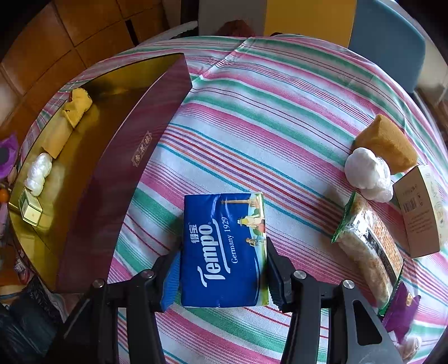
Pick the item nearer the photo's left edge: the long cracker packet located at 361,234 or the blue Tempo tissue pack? the blue Tempo tissue pack
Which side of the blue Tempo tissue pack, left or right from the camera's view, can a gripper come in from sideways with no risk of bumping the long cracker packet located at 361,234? left
